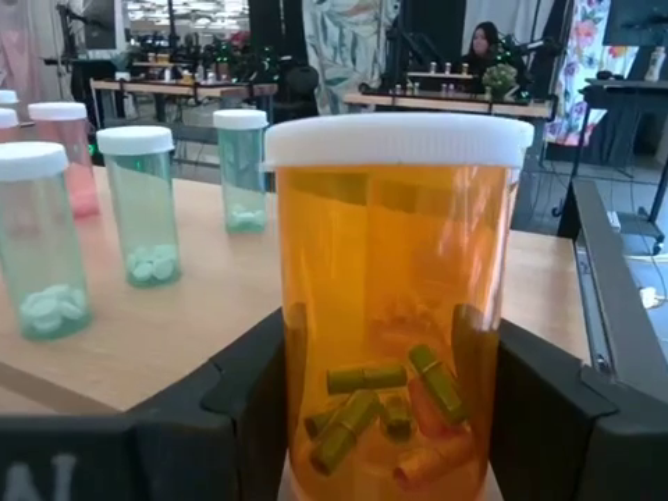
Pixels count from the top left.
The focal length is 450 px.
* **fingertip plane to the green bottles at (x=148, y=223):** 8.0cm.
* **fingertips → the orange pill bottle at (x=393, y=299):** 3.8cm.
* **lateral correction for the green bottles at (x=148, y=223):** Left by 8.9cm.
